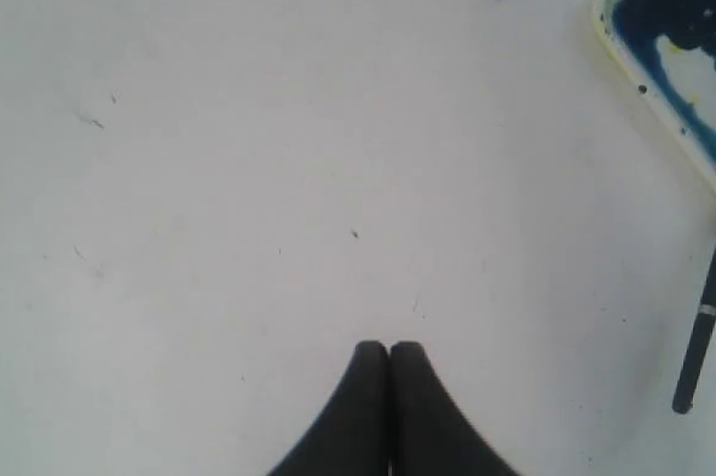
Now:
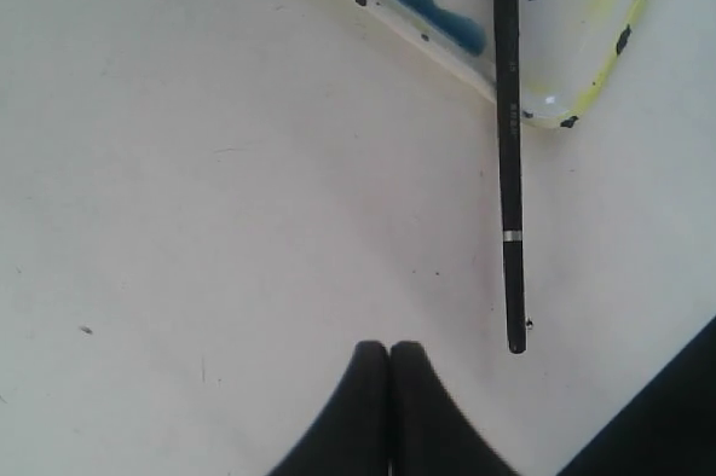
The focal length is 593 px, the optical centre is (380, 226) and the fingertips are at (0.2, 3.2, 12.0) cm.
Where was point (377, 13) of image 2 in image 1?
[652, 102]
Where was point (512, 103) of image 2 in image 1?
out of view
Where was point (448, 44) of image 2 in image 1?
[698, 144]
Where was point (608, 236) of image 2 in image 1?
out of view
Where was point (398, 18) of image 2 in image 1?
[666, 111]
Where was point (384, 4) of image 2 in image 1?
[659, 97]
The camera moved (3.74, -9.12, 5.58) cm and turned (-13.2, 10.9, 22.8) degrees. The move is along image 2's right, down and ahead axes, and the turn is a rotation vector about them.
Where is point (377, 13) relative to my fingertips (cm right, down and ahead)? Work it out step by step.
In image 1: (652, 102)
Lens distortion: small
Corrected for the turn = (652, 102) rotated by (13.2, -10.9, -22.8) degrees = (449, -116)
Shift in y = -116 - 13 = -129 px
Pixels from centre = -116 - 226 = -342 px
Depth = (focal length * move down - pixels from centre * move ahead) / shift = (593 * (-9.12) - (-342) * 5.58) / (-129) = (-5408.16 - (-1908.36)) / (-129) = -3499.8 / (-129) = 27.1 cm
Right of the camera = (x - centre x) * depth / focal length = (377 - 380) * 27.1 / 593 = -0.1 cm
Down from the camera = (y - centre y) * depth / focal length = (13 - 226) * 27.1 / 593 = -9.7 cm
From the fingertips = (right, down, depth) - fingertips = (-0.1, -9.7, 27.1) - (0.2, 3.2, 12.0) = (-0.3, -12.9, 15.1) cm
Between the fingers? no
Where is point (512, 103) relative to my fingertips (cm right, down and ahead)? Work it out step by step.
In image 1: out of view, so can't triangulate
Depth by eye ≈ 28.1 cm
Right of the camera = (x - centre x) * depth / focal length = (512 - 380) * 28.1 / 593 = 6.3 cm
Down from the camera = (y - centre y) * depth / focal length = (103 - 226) * 28.1 / 593 = -5.8 cm
From the fingertips = (right, down, depth) - fingertips = (6.3, -5.8, 28.1) - (0.2, 3.2, 12.0) = (6.1, -9.0, 16.1) cm
Between the fingers? no
